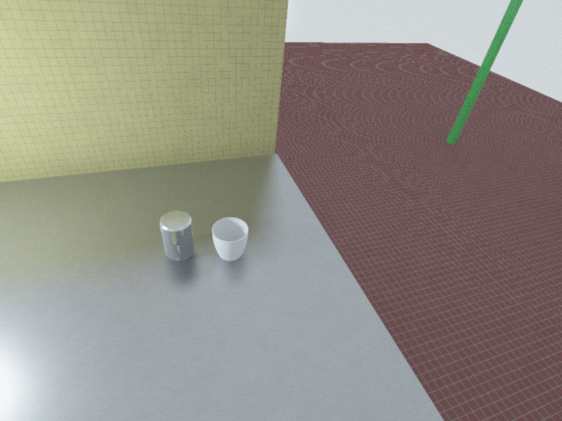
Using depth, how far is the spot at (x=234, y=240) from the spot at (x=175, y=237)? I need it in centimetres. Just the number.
16.9

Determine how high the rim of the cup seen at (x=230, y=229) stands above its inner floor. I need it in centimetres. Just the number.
8.1

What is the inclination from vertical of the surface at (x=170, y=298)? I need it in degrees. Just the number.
90

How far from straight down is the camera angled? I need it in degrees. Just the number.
50

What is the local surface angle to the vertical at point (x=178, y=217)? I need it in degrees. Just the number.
90

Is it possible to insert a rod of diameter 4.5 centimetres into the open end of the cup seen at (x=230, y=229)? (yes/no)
Yes

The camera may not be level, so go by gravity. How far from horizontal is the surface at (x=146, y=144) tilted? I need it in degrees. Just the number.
90

